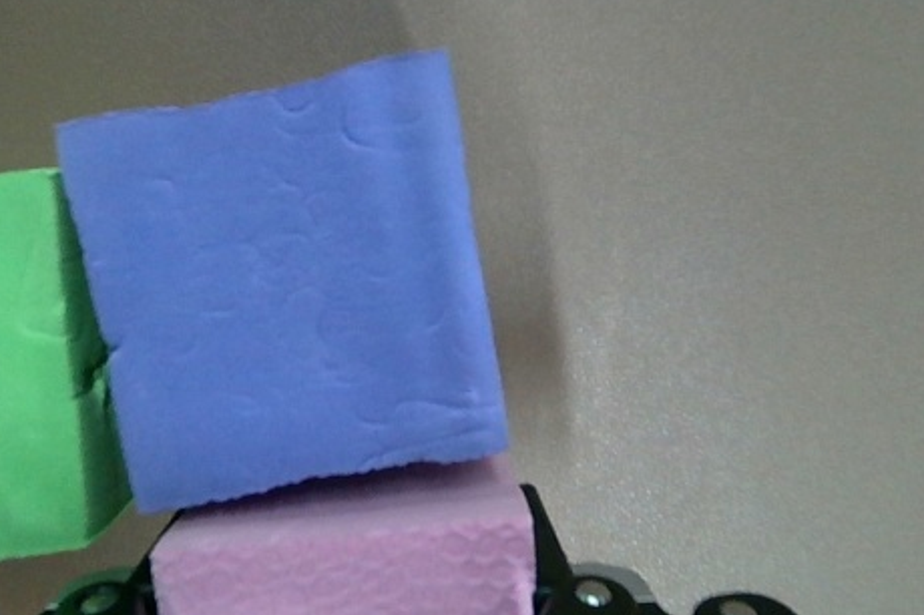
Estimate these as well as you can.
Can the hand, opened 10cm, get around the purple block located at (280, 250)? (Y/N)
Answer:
Y
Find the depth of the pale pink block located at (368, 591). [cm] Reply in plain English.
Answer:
Its depth is about 11.4cm.
